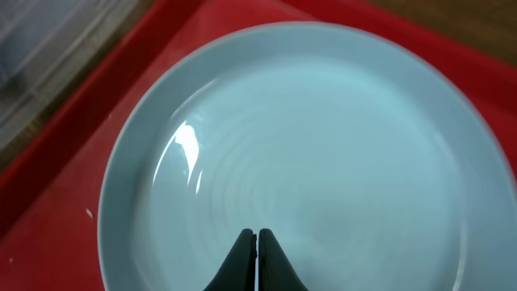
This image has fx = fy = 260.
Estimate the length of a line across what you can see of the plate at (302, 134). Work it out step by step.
True span ≈ 18.2 cm
Edge pixels: (111, 156), (502, 156)
Apparent span = 502 - 111 = 391 px
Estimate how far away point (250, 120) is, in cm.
15.1
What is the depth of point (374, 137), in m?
0.14
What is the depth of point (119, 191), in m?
0.13
